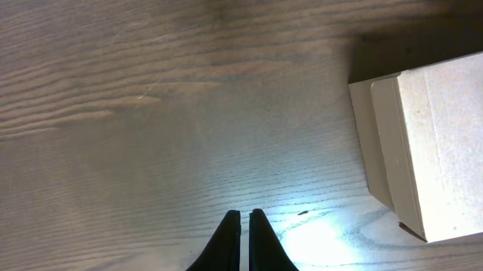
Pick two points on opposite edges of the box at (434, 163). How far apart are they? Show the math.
Physical size ≈ 12.9 cm
Edge pixels: (415, 69), (449, 238)
Size in pixels = √((449 − 415)² + (238 − 69)²) = 172 px
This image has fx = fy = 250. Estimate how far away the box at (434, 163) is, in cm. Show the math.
Depth = focal length × physical size / size in pixels = 250 × 12.9 / 172 = 18.8 cm
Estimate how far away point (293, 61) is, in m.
0.282
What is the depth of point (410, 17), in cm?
27.0
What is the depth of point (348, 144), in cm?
28.9
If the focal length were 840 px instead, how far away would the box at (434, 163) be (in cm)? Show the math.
Depth = focal length × physical size / size in pixels = 840 × 12.9 / 172 = 63.0 cm
